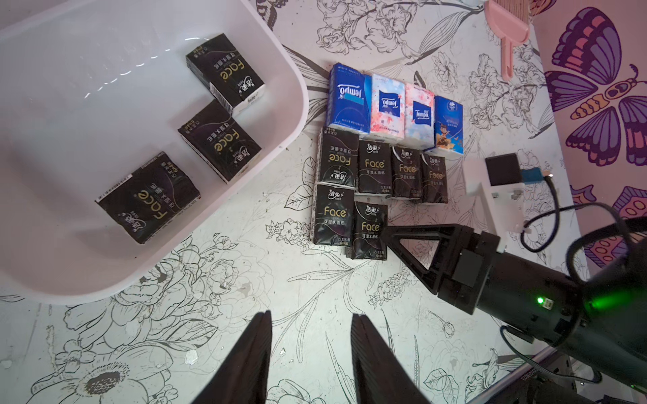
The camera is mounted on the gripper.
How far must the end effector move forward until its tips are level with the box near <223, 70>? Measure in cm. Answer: Around 19.0 centimeters forward.
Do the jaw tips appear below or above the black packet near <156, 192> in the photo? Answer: In the photo, the jaw tips are below the black packet near <156, 192>.
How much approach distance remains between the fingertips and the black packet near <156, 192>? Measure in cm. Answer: 11.3 centimeters forward.
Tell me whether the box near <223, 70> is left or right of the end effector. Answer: Left, as far as I can tell.
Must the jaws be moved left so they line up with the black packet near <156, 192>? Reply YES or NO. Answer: YES
